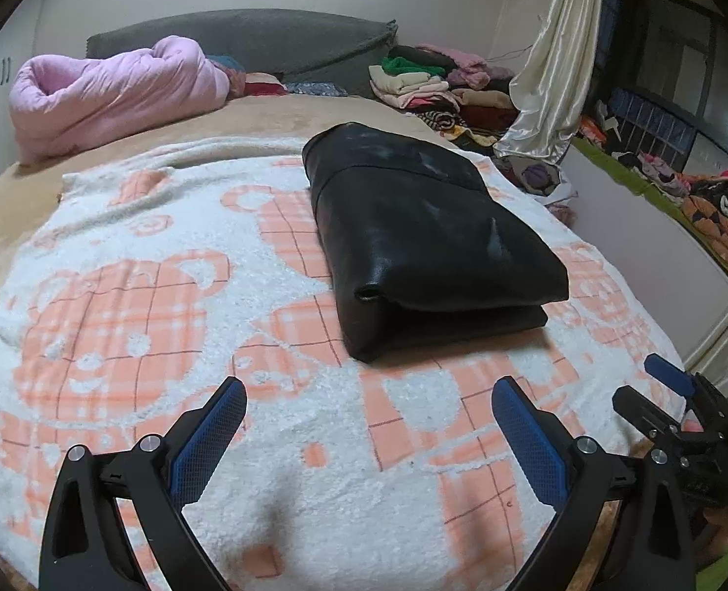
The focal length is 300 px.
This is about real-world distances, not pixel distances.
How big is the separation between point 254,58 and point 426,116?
115.3 cm

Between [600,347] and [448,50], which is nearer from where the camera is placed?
[600,347]

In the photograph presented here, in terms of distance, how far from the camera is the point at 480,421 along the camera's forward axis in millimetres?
200

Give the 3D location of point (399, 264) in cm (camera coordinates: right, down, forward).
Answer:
(2.3, -2.0, 19.2)

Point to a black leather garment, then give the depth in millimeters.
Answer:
[427,241], 210 millimeters

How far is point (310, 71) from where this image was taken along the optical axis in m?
1.53

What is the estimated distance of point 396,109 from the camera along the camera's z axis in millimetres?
1490

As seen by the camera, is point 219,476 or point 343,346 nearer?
point 219,476

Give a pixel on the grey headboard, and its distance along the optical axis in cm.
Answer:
(270, 49), 137.1 cm

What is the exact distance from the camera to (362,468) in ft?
0.54

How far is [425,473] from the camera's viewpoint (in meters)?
0.17

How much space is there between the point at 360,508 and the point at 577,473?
135 mm

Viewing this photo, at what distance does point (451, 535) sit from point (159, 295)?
0.30 m

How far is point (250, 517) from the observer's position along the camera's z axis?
128 millimetres

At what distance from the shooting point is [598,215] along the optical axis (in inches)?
53.81

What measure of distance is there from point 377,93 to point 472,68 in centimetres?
63.5

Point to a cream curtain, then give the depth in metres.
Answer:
(550, 94), 1.272 metres

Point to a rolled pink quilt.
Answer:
(112,94)

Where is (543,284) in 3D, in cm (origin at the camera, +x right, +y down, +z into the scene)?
(15.2, -1.0, 22.3)

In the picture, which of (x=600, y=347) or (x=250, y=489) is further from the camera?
(x=600, y=347)

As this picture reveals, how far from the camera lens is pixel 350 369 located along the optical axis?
0.22 meters
